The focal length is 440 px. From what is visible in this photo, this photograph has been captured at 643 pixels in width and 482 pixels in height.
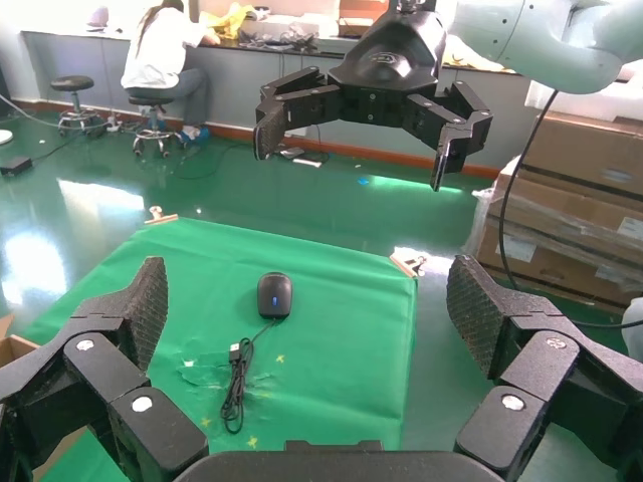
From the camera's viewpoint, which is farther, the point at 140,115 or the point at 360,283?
the point at 140,115

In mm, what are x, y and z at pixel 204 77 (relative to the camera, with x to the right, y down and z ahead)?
(-842, -1171, 3075)

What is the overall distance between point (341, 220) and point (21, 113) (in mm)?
3112

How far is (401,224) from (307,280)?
1694 millimetres

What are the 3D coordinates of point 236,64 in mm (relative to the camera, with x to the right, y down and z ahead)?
(-605, -1250, 3061)

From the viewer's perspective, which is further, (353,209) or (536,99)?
(353,209)

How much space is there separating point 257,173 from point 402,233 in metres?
1.08

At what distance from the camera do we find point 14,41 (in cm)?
338.0

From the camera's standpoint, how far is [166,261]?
2.714 ft

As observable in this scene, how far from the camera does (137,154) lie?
9.946 feet

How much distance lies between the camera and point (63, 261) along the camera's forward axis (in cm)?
193.8

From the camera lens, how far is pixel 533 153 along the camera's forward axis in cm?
176.2

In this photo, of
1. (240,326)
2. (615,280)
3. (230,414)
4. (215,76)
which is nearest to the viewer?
(230,414)

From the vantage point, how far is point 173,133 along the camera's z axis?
315.5cm

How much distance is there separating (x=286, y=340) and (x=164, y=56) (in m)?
2.62

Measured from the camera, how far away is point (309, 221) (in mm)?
2415

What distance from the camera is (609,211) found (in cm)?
170.9

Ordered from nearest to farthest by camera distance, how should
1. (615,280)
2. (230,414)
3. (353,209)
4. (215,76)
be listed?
1. (230,414)
2. (615,280)
3. (353,209)
4. (215,76)

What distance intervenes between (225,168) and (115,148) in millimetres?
912

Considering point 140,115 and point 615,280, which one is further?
point 140,115

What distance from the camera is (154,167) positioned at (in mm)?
2867

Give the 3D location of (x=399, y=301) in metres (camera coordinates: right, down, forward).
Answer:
(0.136, 0.109, 0.794)

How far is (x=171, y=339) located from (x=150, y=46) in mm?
2600
